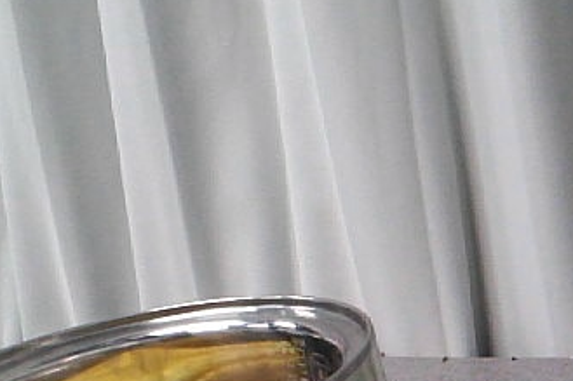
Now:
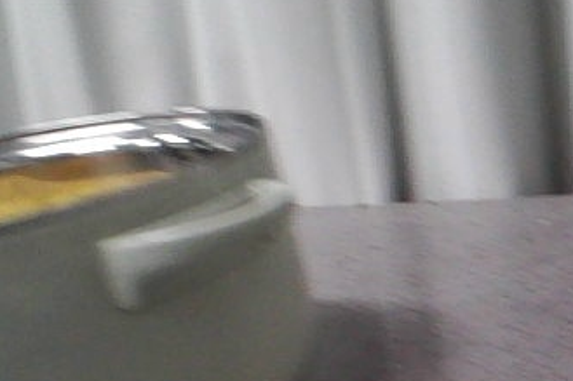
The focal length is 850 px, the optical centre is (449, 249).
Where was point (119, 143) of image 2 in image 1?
[232, 324]
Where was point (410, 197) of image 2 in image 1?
[490, 349]
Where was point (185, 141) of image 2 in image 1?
[293, 327]
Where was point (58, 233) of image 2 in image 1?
out of view
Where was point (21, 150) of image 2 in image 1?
[144, 330]
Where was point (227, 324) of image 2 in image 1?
out of view
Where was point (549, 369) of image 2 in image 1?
out of view
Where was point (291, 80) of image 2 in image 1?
[381, 238]
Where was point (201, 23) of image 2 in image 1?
[299, 181]
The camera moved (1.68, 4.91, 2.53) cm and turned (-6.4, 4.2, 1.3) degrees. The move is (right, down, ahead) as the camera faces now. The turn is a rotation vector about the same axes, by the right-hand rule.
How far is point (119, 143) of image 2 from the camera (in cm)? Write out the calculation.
In image 1: (232, 324)
Lens distortion: small
Without the rotation = (232, 324) rotated by (6.4, -4.2, -1.3) degrees = (166, 235)
Parallax in y = 235 − 143 = 92 px
Pixels from centre = 235 − 249 = -14 px
Depth = (focal length × move down − pixels from centre × move ahead) / parallax = (850 × 4.91 − (-14) × 2.53) / 92 = (4173.5 − (-35.42)) / 92 = 4208.92 / 92 = 45.7 cm
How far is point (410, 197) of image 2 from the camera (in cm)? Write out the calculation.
In image 1: (490, 349)
Lens distortion: small
Without the rotation = (490, 349) rotated by (6.4, -4.2, -1.3) degrees = (429, 253)
Parallax in y = 253 − 197 = 56 px
Pixels from centre = 253 − 249 = 4 px
Depth = (focal length × move down − pixels from centre × move ahead) / parallax = (850 × 4.91 − 4 × 2.53) / 56 = (4173.5 − 10.12) / 56 = 4163.38 / 56 = 74.3 cm
